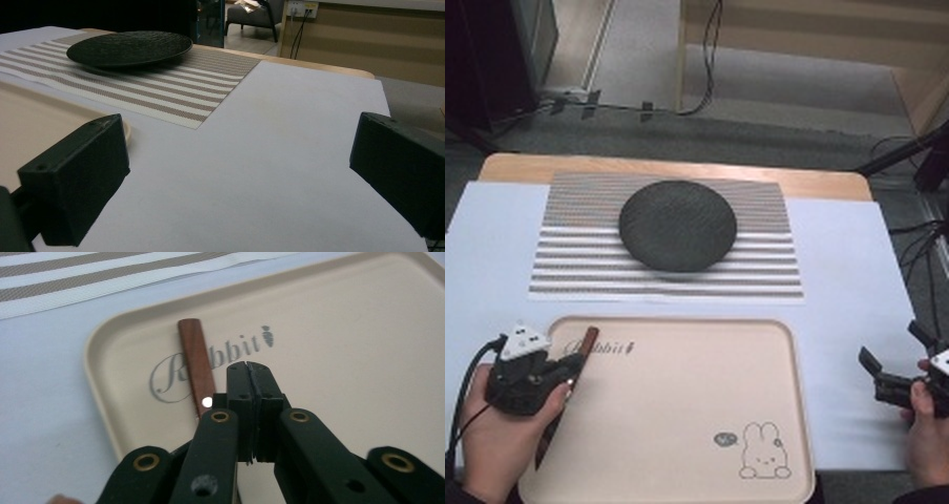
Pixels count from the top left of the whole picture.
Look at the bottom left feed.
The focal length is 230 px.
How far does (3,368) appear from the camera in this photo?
5.19 inches

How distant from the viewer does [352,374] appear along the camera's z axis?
178 mm

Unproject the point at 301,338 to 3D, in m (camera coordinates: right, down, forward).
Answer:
(0.064, -0.032, 0.184)

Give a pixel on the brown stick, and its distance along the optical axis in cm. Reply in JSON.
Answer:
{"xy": [195, 362], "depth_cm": 14.6}

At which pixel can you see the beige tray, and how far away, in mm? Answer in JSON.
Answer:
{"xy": [368, 331], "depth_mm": 204}

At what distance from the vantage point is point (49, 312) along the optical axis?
0.505 ft

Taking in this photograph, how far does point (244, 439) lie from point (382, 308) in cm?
22.7

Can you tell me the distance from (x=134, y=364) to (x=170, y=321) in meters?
0.042

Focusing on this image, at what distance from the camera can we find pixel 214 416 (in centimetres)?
7.4

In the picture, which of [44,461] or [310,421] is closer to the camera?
[310,421]

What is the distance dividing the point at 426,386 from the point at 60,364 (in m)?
0.274

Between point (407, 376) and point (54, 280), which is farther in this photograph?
point (407, 376)

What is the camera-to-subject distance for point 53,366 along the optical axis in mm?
138

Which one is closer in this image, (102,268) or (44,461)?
(44,461)

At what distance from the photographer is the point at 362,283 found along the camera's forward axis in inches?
9.28

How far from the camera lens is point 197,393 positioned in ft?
0.451

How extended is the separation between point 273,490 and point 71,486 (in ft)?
0.351

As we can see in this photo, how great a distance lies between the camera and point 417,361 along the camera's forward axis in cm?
19.9

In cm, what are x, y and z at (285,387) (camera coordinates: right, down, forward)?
(4.5, 0.7, 16.0)
